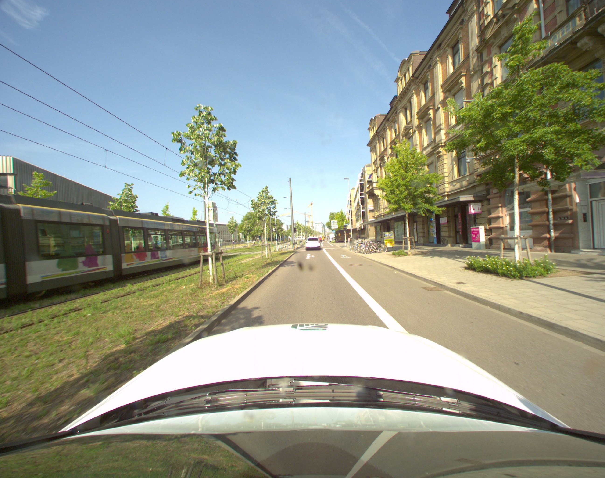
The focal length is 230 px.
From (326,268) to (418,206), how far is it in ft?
25.6

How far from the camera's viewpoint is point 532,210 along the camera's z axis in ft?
36.1

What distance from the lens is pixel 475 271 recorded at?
7.75 meters

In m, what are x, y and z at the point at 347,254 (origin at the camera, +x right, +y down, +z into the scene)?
(3.74, 1.30, 18.66)

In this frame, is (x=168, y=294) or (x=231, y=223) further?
(x=231, y=223)

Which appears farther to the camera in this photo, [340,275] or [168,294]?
[340,275]

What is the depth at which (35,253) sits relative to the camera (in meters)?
7.38

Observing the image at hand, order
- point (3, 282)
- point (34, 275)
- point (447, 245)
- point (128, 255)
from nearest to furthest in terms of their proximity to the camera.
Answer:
point (3, 282), point (34, 275), point (128, 255), point (447, 245)

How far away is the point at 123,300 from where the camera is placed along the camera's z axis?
671 cm

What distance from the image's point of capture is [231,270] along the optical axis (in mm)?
12140

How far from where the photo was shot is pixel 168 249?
551 inches

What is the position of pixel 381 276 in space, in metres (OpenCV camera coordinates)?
(3.00, 1.40, 8.46)

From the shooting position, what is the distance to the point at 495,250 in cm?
1236

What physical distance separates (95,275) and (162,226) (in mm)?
4905

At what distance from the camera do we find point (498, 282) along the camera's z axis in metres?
5.92

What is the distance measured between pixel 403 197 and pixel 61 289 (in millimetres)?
17245

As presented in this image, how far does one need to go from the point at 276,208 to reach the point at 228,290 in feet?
40.3

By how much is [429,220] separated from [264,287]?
20.1 m

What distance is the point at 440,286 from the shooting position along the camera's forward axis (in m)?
6.58

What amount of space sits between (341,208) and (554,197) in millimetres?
49803

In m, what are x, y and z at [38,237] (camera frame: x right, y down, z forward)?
(-8.34, -0.04, 7.34)

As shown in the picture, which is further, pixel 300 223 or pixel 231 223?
pixel 300 223

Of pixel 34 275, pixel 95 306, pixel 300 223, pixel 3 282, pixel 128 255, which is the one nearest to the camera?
pixel 95 306
